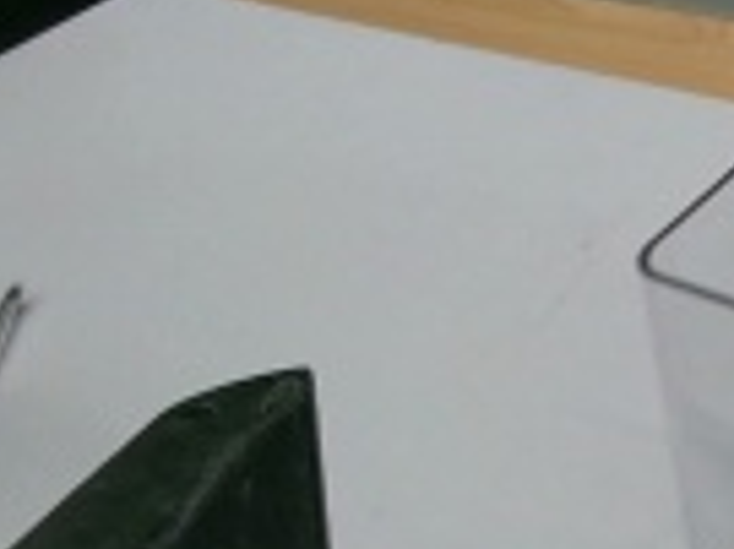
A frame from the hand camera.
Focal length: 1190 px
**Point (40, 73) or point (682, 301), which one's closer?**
point (682, 301)

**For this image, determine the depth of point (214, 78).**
55.8 centimetres

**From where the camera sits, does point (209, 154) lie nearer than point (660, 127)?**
no

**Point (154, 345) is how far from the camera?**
40.4 centimetres

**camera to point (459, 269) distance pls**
39.3 centimetres

